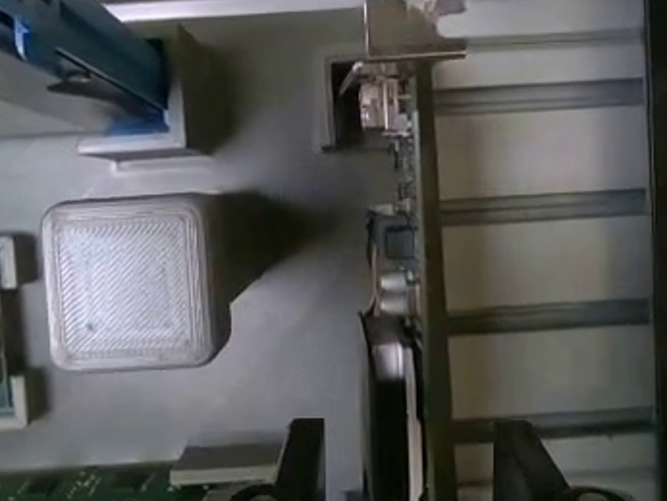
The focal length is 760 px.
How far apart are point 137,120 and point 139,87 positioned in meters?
0.028

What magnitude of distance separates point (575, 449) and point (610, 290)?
0.193 ft

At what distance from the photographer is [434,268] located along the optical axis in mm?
264

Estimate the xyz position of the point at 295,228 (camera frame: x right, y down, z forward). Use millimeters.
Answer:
(-13, -8, 265)

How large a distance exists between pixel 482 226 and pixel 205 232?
161 millimetres

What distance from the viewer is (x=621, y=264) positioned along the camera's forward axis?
268 millimetres

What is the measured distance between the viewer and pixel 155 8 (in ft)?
0.877

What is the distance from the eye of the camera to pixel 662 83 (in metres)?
0.247

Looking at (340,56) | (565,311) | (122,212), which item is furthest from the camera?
(565,311)

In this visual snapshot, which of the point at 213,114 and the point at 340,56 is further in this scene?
the point at 213,114

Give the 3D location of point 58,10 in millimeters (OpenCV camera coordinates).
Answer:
(-53, -46, 144)

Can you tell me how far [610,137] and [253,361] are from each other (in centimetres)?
14.9

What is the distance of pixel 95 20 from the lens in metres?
0.167

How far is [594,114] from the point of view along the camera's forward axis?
26.5 cm

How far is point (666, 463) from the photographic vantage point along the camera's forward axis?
25.7 cm

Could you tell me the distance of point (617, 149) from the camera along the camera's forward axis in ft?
0.871

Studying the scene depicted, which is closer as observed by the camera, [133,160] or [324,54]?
[324,54]

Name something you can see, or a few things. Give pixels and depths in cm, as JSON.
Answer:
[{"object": "gpu", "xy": [403, 301], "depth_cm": 19.3}, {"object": "grey holder tray", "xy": [278, 357], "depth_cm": 26.7}, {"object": "translucent block", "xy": [130, 284], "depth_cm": 12.5}, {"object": "memory stick", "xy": [27, 494], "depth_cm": 25.6}]
